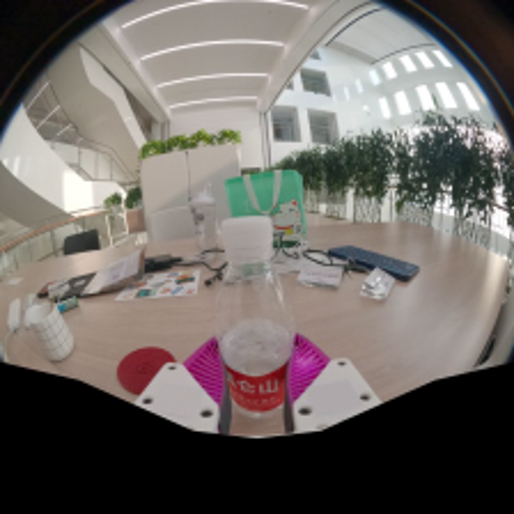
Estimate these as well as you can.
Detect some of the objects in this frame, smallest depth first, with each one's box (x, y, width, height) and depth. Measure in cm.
1. red round coaster: [117, 346, 60, 49]; 19.1 cm
2. sticker sheet: [115, 271, 85, 30]; 44.8 cm
3. dark blue keyboard: [328, 246, 92, 36]; 46.1 cm
4. green tote bag: [225, 170, 82, 73]; 61.5 cm
5. green potted plant: [344, 128, 51, 95]; 228.5 cm
6. green potted plant: [140, 140, 28, 18]; 242.3 cm
7. green potted plant: [165, 135, 25, 16]; 249.0 cm
8. green potted plant: [103, 193, 19, 18]; 253.4 cm
9. green potted plant: [188, 128, 28, 21]; 253.9 cm
10. green potted plant: [213, 128, 28, 17]; 258.5 cm
11. green potted plant: [124, 186, 21, 48]; 269.5 cm
12. green potted plant: [324, 140, 27, 78]; 304.3 cm
13. green potted plant: [296, 147, 28, 66]; 367.3 cm

